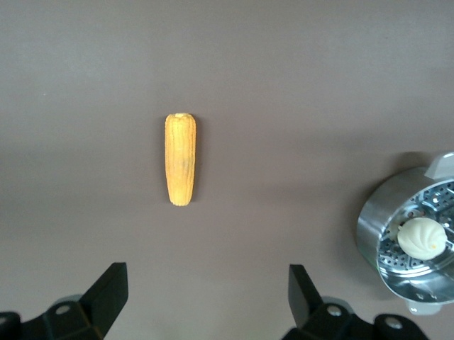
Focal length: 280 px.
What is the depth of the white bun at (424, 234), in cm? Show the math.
Real span ≈ 7.6 cm
Endpoints: (413, 256), (432, 219)
Apparent span = √((432 − 413)² + (256 − 219)²) = 42 px
Depth = focal length × real span ÷ apparent span = 280 × 7.6 ÷ 42 = 50.7 cm
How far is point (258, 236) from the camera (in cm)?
53.2
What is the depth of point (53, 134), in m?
0.464
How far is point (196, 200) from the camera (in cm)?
50.7
